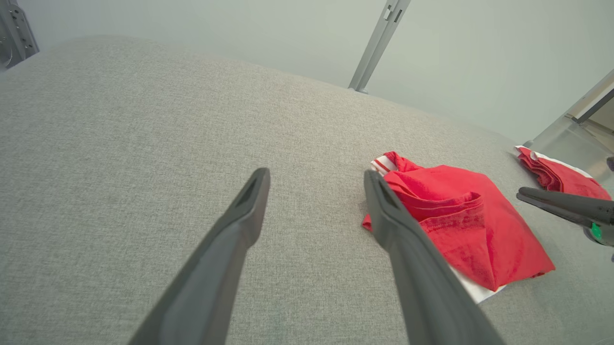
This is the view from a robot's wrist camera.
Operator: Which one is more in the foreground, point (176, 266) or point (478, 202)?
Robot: point (176, 266)
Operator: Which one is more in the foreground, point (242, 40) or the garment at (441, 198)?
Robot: the garment at (441, 198)
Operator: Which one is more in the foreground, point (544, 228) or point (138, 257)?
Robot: point (138, 257)
